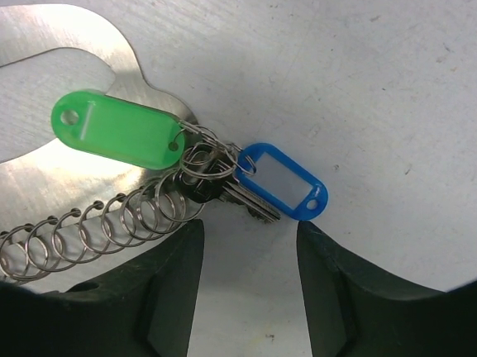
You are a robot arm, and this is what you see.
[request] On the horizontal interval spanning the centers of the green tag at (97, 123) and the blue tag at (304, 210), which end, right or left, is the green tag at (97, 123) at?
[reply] left
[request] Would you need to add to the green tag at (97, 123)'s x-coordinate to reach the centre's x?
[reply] yes
